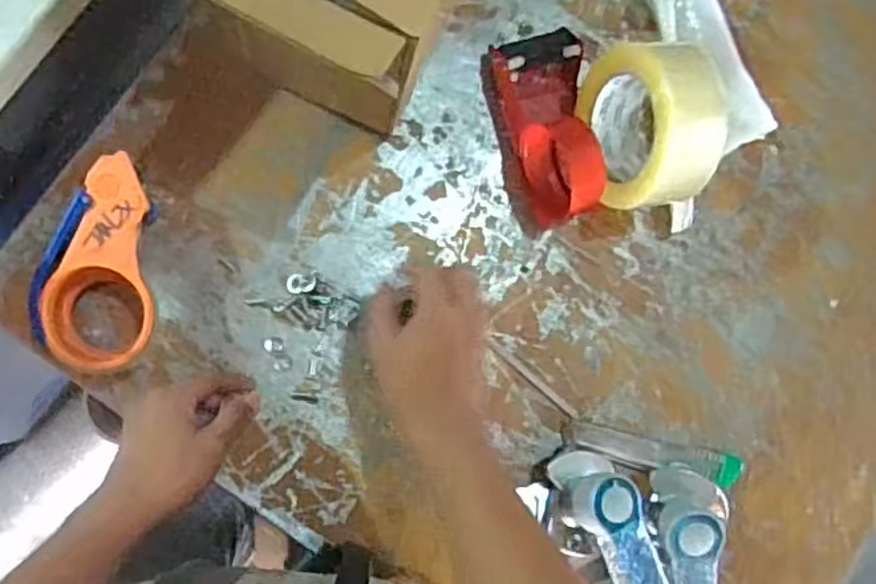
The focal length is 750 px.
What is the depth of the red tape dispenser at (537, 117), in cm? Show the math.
Endpoints: (525, 38), (568, 222)
True size ≈ 15.4 cm
Size in the image = √((568 - 525)² + (222 - 38)²) = 189 px
Depth = focal length × true size / size in the image = 750 × 15.4 / 189 = 61.1 cm
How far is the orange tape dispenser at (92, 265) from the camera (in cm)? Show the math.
Endpoints: (101, 155), (112, 376)
True size ≈ 17.2 cm
Size in the image = √((112 - 101)² + (376 - 155)²) = 221 px
Depth = focal length × true size / size in the image = 750 × 17.2 / 221 = 58.4 cm
